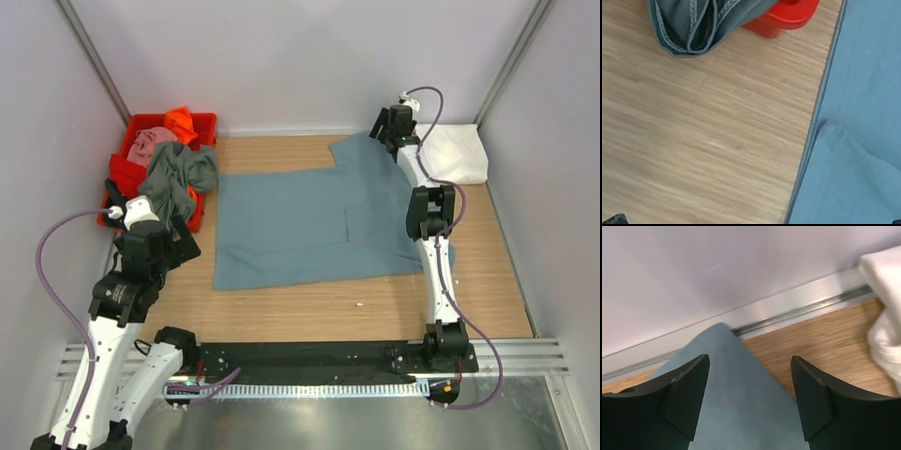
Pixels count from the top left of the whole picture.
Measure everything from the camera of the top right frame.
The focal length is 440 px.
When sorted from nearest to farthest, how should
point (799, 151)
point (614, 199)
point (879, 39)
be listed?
point (614, 199), point (799, 151), point (879, 39)

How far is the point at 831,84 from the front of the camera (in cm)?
38.3

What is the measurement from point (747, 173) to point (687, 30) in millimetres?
125

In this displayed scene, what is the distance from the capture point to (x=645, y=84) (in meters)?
0.37

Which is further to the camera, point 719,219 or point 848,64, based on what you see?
point 848,64

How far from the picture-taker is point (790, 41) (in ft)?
1.28

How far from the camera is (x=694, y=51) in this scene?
0.955ft

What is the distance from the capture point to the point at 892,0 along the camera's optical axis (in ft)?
1.34

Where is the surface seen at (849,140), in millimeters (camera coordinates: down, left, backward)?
(24, -83, -367)

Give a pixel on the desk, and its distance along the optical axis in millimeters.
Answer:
(639, 147), 355 millimeters

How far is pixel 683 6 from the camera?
29.7cm

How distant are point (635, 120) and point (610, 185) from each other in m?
0.06

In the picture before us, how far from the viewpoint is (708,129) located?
364 mm

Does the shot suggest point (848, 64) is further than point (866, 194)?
Yes

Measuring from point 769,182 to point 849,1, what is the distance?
178mm

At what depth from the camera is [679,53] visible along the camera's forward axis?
11.63 inches

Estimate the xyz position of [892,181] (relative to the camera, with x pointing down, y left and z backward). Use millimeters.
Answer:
(60, -122, -367)

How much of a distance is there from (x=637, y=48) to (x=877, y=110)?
21.0 cm
